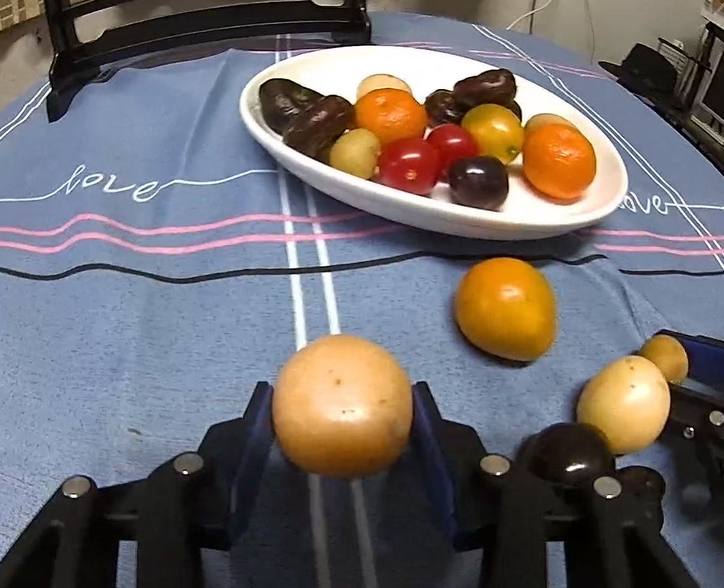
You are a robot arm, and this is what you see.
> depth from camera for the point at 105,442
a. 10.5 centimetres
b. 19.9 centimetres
a.
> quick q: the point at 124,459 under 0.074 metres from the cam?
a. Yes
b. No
b.
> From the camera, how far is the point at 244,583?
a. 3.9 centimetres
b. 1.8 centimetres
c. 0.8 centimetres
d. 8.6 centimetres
d.
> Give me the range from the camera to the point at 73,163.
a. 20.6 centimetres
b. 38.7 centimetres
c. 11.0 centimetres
a.
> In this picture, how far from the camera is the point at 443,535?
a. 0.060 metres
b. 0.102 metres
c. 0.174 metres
b.
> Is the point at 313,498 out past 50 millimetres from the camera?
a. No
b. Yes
b.
